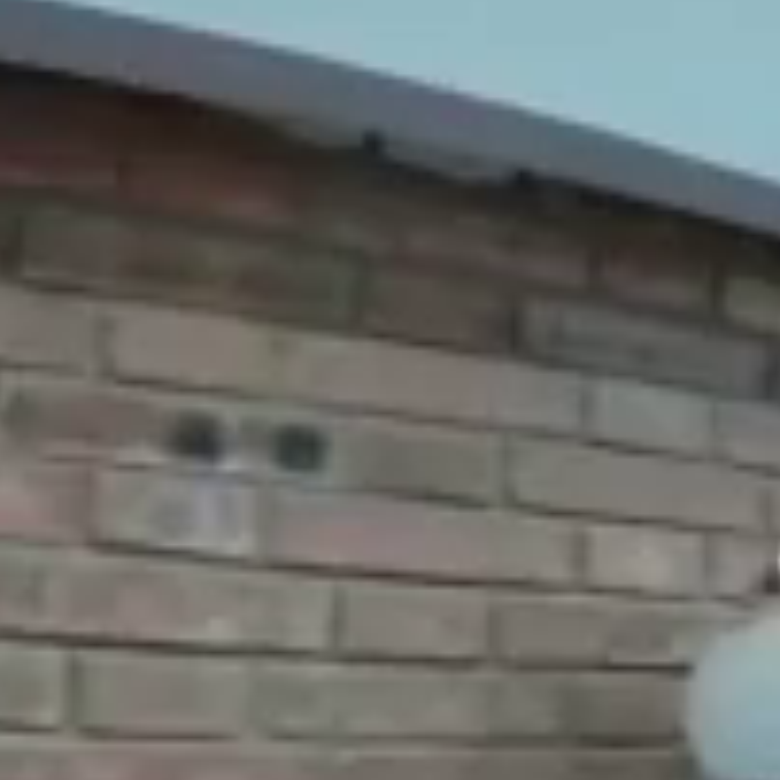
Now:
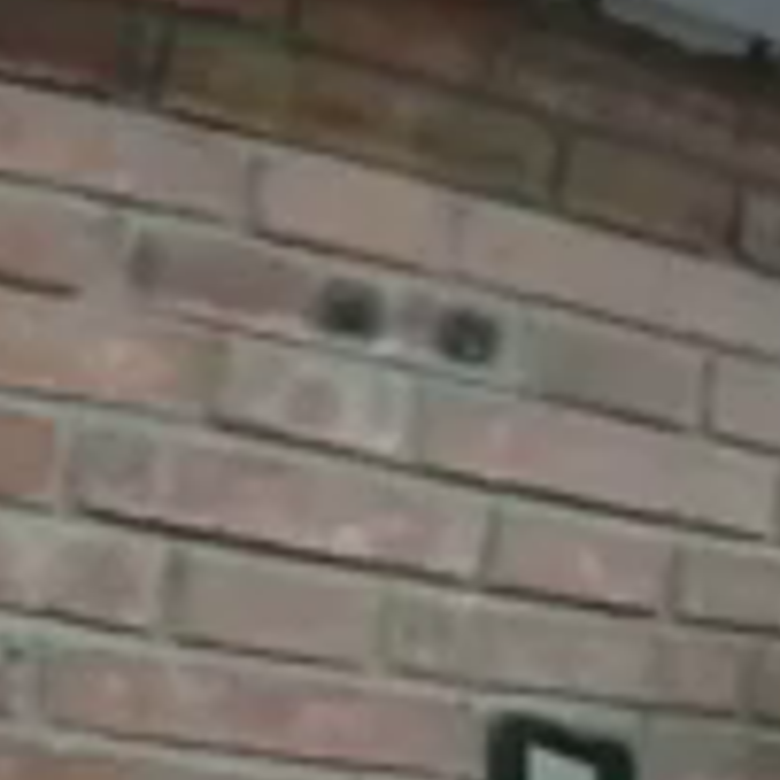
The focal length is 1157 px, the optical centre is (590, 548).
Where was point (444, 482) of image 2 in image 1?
[291, 573]
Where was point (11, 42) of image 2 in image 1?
out of view
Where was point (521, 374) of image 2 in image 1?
[346, 474]
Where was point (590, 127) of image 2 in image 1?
[384, 258]
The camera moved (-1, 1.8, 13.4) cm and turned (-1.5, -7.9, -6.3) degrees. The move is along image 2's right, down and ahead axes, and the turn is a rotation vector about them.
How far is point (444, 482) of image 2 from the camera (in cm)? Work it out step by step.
Match in image 1: (291, 573)
Lens distortion: small
Corrected for the turn = (291, 573) rotated by (1.5, 7.9, 6.3) degrees = (457, 519)
Shift in y = 519 − 482 = 37 px
Pixels from centre = 519 − 548 = -29 px
Depth = (focal length × move down − pixels from centre × move ahead) ÷ shift = (1157 × 1.8 − (-29) × 13.4) ÷ 37 = (2082.6 − (-388.6)) ÷ 37 = 2471.2 ÷ 37 = 66.8 cm
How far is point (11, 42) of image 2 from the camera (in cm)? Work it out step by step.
Match in image 1: out of view, so can't triangulate
Estimated depth ≈ 57.0 cm
